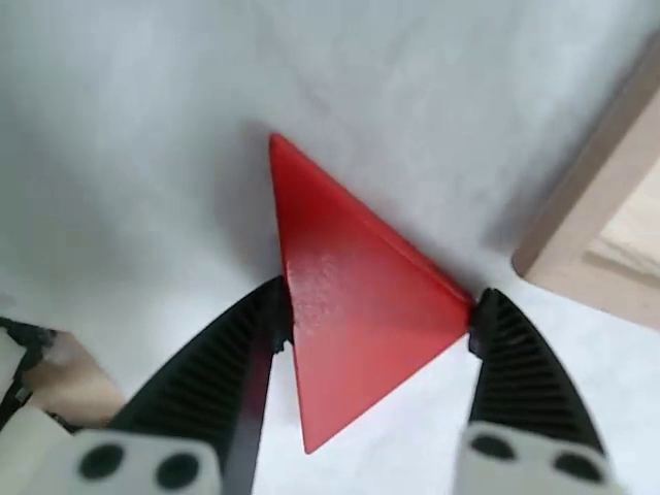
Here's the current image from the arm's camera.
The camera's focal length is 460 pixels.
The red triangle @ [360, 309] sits 13.0 cm from the camera.
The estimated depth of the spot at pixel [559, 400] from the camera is 9.0 cm.
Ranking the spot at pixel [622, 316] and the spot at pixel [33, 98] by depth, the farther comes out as the spot at pixel [622, 316].
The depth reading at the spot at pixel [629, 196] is 11.2 cm.
